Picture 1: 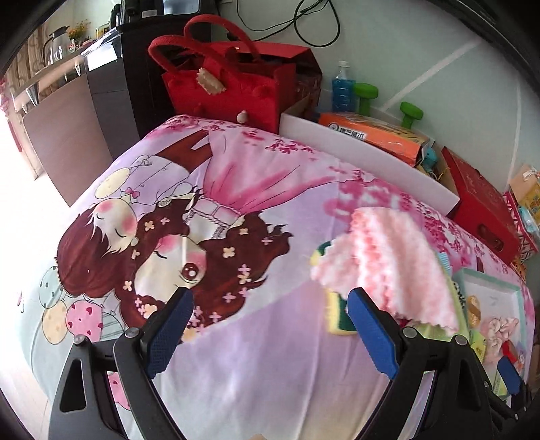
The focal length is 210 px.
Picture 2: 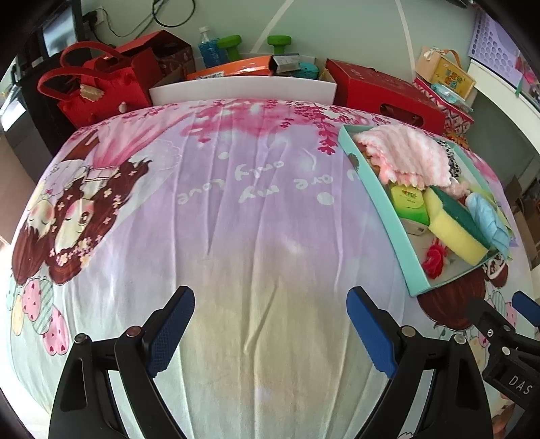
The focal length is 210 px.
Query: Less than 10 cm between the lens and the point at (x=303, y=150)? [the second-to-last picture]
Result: No
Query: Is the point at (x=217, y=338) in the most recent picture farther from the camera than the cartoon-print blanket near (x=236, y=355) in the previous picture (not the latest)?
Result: No
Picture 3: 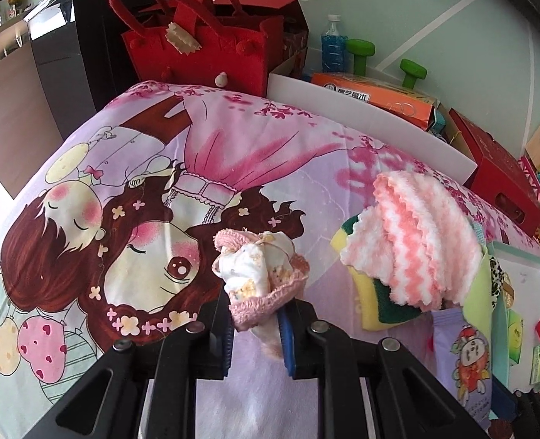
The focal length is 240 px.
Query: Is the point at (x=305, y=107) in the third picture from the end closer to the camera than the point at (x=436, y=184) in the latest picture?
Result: No
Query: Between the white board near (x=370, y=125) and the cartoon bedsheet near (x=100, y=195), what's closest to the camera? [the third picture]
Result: The cartoon bedsheet
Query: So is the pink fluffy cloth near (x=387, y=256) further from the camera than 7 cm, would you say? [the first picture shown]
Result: Yes
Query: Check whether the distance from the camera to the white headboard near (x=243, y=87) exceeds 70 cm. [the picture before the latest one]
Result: No
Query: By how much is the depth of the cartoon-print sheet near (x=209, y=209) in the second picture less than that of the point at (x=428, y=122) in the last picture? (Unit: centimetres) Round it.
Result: 9 cm
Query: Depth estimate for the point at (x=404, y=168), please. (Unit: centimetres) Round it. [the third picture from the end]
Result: Approximately 31 cm
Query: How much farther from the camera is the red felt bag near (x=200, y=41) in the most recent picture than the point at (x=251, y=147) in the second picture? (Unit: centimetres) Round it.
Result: 4 cm
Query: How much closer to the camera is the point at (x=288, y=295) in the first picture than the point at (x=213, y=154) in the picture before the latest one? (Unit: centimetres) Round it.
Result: 4 cm
